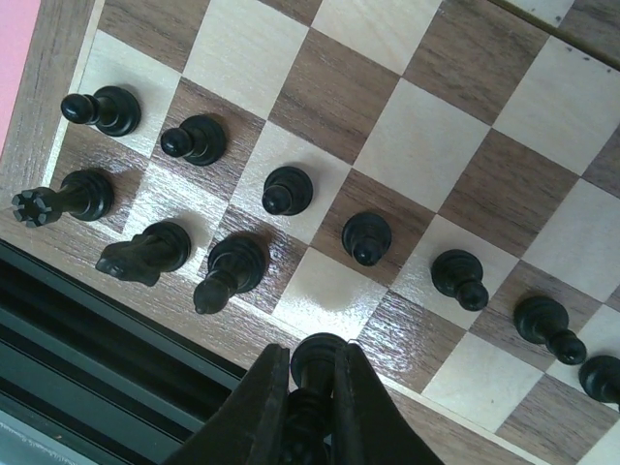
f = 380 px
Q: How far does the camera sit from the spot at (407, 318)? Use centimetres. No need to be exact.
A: 13
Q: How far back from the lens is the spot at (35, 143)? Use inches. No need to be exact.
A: 5
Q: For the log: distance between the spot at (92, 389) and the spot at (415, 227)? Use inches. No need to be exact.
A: 7
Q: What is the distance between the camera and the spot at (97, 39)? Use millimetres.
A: 120
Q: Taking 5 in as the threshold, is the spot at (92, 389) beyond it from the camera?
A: yep
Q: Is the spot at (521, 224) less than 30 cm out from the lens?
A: yep
